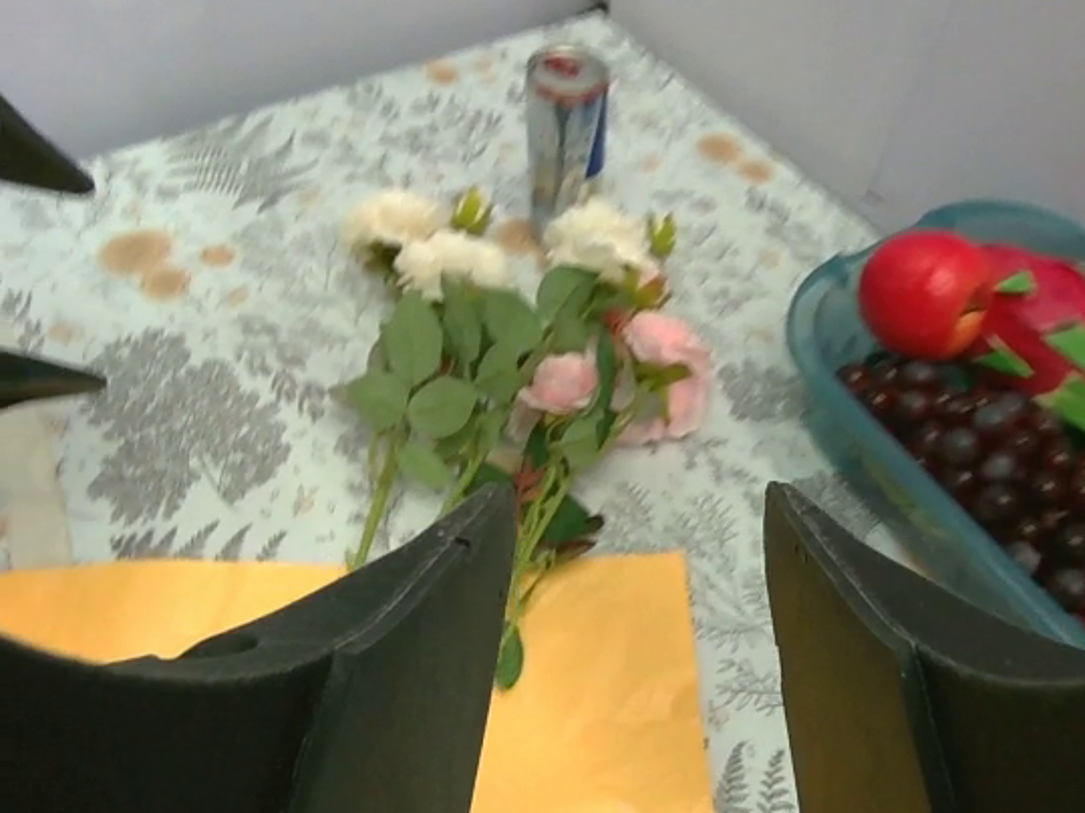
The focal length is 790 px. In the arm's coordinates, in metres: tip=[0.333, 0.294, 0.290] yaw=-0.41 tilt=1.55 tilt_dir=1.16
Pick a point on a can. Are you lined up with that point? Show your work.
Can: pixel (568, 111)
Where the gripper would land if it went straight down: (588, 811)
Error right in the image ≈ -0.035 m
Error up in the image ≈ 0.362 m
Image right, in the arm's axes = (cos(yaw), sin(yaw)) = (cos(-0.41), sin(-0.41)) = (0.917, -0.399)
Image up, in the arm's axes = (-sin(yaw), cos(yaw)) = (0.399, 0.917)
Move = error right · image right + error up · image up = -0.035 · (0.917, -0.399) + 0.362 · (0.399, 0.917) = (0.112, 0.346) m
Target = tip + move = (0.333, 0.294) + (0.112, 0.346) = (0.445, 0.640) m
Distance to move = √(0.112² + 0.346²) = 0.364 m
Lined up (within 0.02 m)? 0.364 ≥ 0.02, so no
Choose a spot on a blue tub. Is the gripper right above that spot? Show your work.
Blue tub: pixel (826, 341)
Where the gripper would land if it went straight down: (588, 811)
Error right in the image ≈ 0.127 m
Error up in the image ≈ 0.245 m
Image right, in the arm's axes = (cos(yaw), sin(yaw)) = (cos(-0.41), sin(-0.41)) = (0.917, -0.399)
Image up, in the arm's axes = (-sin(yaw), cos(yaw)) = (0.399, 0.917)
Move = error right · image right + error up · image up = 0.127 · (0.917, -0.399) + 0.245 · (0.399, 0.917) = (0.214, 0.174) m
Target = tip + move = (0.333, 0.294) + (0.214, 0.174) = (0.547, 0.468) m
Distance to move = √(0.214² + 0.174²) = 0.276 m
Lined up (within 0.02 m)? 0.276 ≥ 0.02, so no
